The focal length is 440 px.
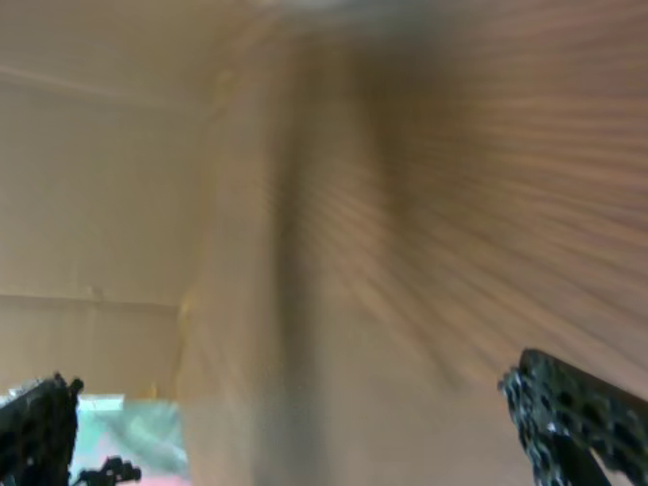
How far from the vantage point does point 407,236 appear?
257 millimetres

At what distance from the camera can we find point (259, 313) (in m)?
0.461

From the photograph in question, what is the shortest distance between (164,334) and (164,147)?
0.370 m

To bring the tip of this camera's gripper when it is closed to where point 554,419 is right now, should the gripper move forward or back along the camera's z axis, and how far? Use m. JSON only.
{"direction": "back", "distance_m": 0.017}

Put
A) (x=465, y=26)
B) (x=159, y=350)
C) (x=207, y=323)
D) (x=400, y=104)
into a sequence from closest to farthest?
(x=465, y=26) → (x=400, y=104) → (x=207, y=323) → (x=159, y=350)

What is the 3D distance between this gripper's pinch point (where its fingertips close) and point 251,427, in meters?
0.394

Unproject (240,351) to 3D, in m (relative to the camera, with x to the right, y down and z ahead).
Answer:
(-0.098, 0.127, 0.505)

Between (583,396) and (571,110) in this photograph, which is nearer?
(583,396)

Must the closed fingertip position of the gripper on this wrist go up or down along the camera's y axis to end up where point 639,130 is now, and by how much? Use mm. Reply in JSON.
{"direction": "up", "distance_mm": 71}

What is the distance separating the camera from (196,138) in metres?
0.785

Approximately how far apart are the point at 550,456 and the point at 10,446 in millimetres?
92

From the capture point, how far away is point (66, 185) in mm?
721

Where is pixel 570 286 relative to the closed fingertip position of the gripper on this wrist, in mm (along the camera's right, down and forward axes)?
(99, -19, 74)

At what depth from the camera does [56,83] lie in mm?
676

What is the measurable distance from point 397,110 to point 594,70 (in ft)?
0.402

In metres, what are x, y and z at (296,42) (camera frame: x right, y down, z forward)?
(-0.030, -0.212, 0.460)

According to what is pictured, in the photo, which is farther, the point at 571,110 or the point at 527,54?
the point at 527,54

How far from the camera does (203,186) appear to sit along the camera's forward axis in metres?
0.812

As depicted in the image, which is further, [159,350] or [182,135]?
[159,350]

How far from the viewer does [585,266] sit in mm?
164

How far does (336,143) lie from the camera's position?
0.348 meters

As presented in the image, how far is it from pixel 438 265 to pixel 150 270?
2.313ft

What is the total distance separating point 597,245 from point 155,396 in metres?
0.909

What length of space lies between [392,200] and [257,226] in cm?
26.2

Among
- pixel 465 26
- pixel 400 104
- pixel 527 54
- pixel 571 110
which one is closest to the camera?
pixel 571 110

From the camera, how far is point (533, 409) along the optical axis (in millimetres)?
83

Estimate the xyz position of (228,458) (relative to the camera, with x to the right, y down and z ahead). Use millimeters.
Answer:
(-112, 253, 504)
